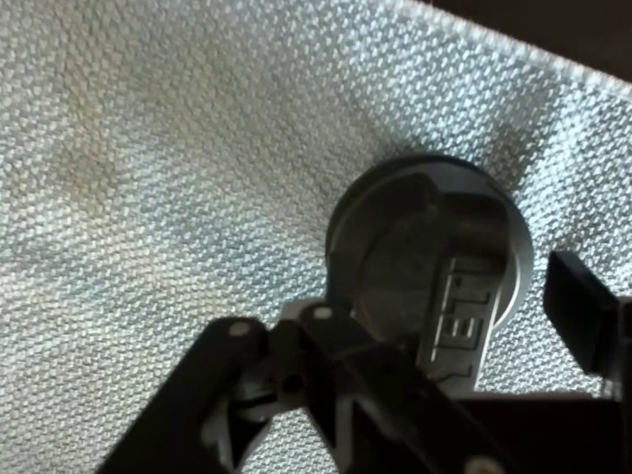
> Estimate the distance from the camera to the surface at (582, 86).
20.7 centimetres.
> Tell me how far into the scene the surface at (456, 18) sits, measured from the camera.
20.1 centimetres.
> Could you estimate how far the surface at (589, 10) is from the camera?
19.9 centimetres.
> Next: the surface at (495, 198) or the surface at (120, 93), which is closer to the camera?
The surface at (495, 198).
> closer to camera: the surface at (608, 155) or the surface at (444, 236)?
The surface at (444, 236).
